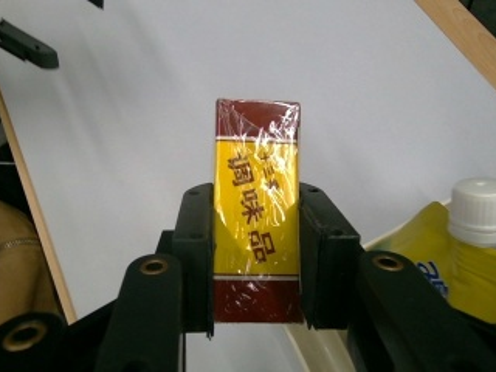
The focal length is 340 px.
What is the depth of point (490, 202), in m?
0.12
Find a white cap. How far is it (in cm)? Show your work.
Position in the image: (482, 210)
Endpoints: (481, 179), (481, 245)
Size in pixels = 245 - 179 = 66 px
Real size: about 2.6 cm
Distance = focal length * real size / size in pixels = 340 * 2.6 / 66 = 13.4 cm
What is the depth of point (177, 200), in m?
0.34
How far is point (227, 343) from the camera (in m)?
0.30
